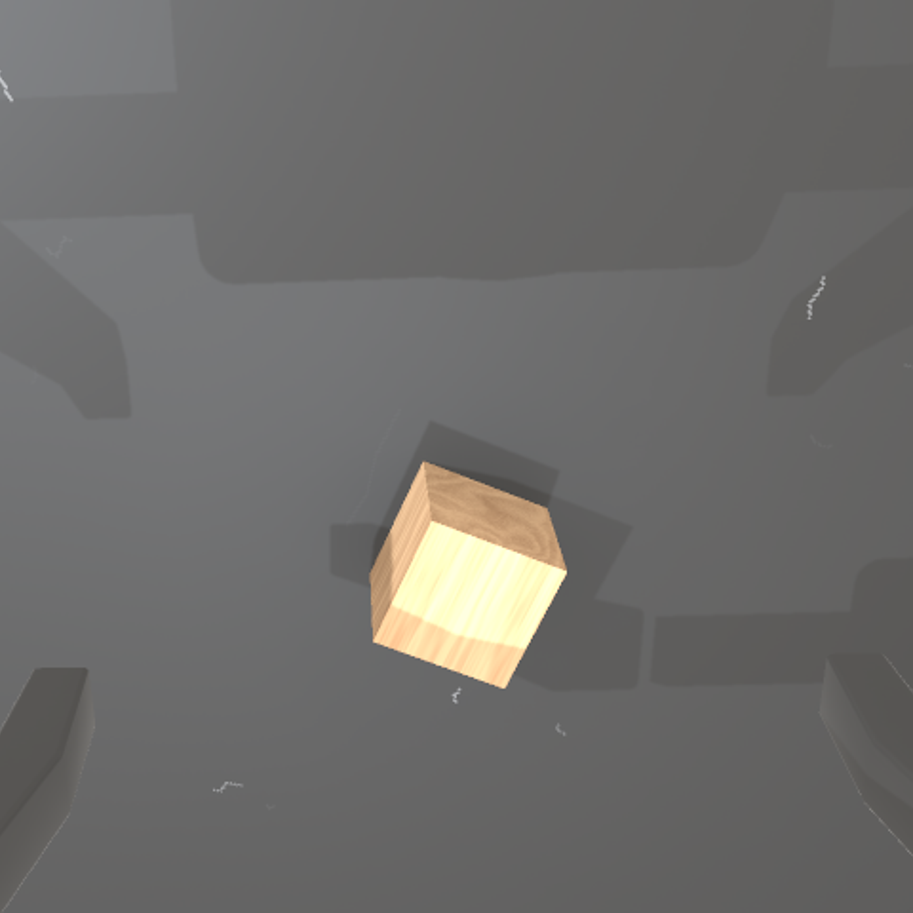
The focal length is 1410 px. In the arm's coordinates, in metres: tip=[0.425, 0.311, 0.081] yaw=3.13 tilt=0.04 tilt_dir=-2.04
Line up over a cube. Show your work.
Cube: pixel (465, 575)
Where the gripper would land: (435, 553)
Error right in the image ≈ 0.005 m
Error up in the image ≈ -0.004 m
Image right, in the arm's axes = (cos(yaw), sin(yaw)) = (cos(3.13), sin(3.13)) = (-1.000, 0.012)
Image up, in the arm's axes = (-sin(yaw), cos(yaw)) = (-0.012, -1.000)
Move = error right × image right + error up × image up = 0.005 × (-1.000, 0.012) + (-0.004) × (-0.012, -1.000) = (-0.005, 0.004) m
New position = tip + move = (0.425, 0.311) + (-0.005, 0.004) = (0.420, 0.315) m
Distance to move = √((-0.005)² + 0.004²) = 0.006 m
Lined up to begin with (within 0.02 m)? 0.006 < 0.02, so yes
